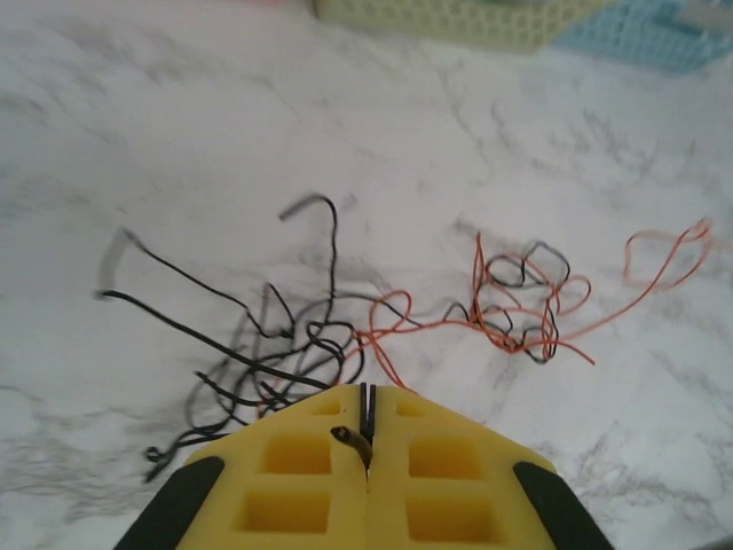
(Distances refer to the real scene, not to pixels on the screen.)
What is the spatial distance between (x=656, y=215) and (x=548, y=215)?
0.13 metres

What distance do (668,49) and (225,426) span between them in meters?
0.48

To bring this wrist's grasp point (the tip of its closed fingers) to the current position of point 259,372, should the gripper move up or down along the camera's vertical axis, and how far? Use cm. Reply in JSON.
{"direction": "down", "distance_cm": 2.7}

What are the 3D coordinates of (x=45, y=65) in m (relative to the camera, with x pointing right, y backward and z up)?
(-0.177, -0.244, 0.115)

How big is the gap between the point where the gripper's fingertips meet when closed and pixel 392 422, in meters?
0.02

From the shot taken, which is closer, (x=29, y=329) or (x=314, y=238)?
(x=29, y=329)

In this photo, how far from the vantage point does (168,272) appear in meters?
0.25

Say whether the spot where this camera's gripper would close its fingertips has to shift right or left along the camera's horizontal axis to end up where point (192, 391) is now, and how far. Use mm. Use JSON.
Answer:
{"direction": "left", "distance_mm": 95}

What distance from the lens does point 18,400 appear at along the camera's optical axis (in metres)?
0.22

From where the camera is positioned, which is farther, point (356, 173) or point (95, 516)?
point (356, 173)

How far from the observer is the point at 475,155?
34.1 centimetres

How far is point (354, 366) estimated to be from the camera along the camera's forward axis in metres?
0.28

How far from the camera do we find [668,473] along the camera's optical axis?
1.177 feet

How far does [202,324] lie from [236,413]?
0.05 meters

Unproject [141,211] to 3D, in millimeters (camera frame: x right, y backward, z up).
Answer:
(-125, -250, 35)

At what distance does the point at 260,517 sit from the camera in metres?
0.06

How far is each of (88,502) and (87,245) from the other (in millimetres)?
130

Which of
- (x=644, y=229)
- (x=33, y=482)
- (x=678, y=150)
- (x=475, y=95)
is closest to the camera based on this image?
(x=33, y=482)

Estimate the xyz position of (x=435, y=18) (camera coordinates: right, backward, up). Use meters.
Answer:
(0.050, -0.314, 0.180)

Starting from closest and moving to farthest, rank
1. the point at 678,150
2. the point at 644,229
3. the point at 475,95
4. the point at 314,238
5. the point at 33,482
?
1. the point at 33,482
2. the point at 314,238
3. the point at 475,95
4. the point at 644,229
5. the point at 678,150

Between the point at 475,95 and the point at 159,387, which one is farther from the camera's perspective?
the point at 475,95

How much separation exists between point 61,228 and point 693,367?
489 mm

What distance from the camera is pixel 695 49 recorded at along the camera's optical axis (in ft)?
1.33

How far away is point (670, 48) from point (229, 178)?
1.339 feet

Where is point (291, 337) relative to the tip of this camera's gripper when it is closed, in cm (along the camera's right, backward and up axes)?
(-4.5, -17.3, -0.8)

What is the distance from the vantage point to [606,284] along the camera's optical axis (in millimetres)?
368

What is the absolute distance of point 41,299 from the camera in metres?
0.23
